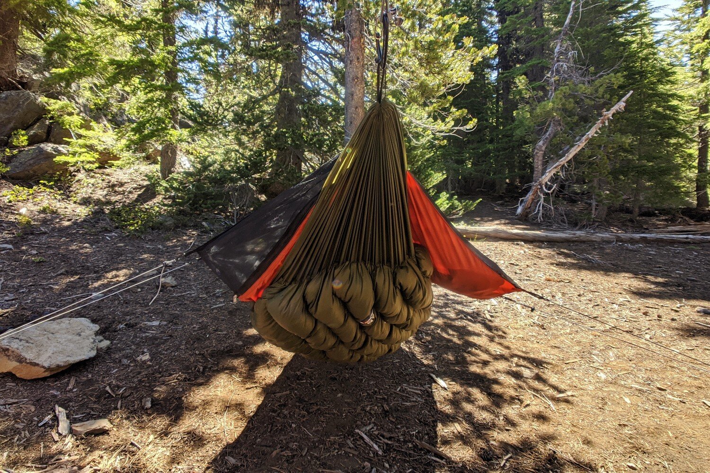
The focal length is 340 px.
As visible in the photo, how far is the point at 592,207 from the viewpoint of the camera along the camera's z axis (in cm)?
765

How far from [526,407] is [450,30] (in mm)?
4040

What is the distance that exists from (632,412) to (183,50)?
6.31 meters

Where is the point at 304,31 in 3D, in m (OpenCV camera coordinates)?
(-0.84, -3.43, 5.74)

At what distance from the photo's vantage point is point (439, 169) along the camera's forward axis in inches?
316

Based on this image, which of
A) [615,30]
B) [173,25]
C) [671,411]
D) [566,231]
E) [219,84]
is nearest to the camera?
[671,411]

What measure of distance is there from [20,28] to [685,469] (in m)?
8.83

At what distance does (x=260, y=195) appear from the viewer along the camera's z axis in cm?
641

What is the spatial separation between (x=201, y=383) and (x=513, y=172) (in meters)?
10.7

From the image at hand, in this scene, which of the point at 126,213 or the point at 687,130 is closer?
the point at 126,213

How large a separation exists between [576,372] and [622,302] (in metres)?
1.85

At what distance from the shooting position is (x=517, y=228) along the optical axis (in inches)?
286

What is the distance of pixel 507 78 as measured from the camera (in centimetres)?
1122

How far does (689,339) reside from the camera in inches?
122

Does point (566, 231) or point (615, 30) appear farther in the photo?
point (615, 30)

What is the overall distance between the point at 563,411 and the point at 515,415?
0.33 metres

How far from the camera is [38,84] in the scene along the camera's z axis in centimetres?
607

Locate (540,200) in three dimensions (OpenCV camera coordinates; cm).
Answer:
(419, -81, 776)

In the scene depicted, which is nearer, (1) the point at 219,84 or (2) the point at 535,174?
(1) the point at 219,84

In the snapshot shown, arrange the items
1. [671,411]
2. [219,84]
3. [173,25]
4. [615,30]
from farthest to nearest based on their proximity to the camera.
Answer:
[615,30] → [219,84] → [173,25] → [671,411]

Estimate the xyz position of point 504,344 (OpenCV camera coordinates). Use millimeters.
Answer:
(1295, 931, 2969)

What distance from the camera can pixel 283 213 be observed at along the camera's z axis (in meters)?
2.22

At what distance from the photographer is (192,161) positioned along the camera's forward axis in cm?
559
